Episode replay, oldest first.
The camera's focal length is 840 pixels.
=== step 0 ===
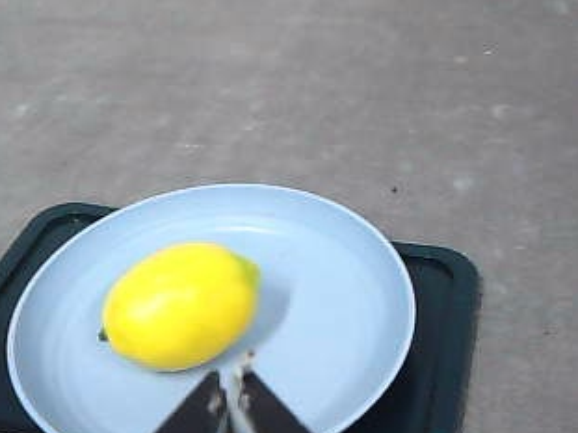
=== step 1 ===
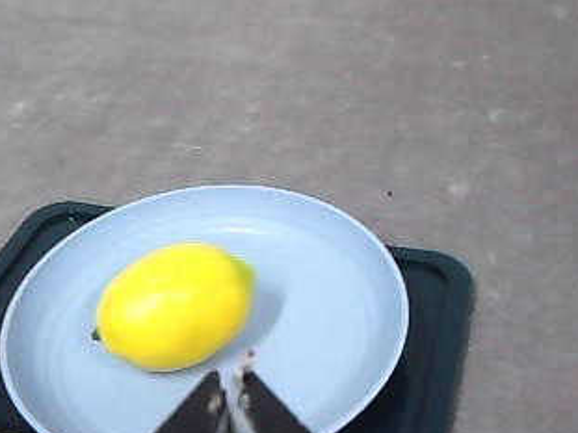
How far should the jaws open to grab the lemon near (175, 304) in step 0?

The lemon near (175, 304) in step 0: about 63 millimeters.

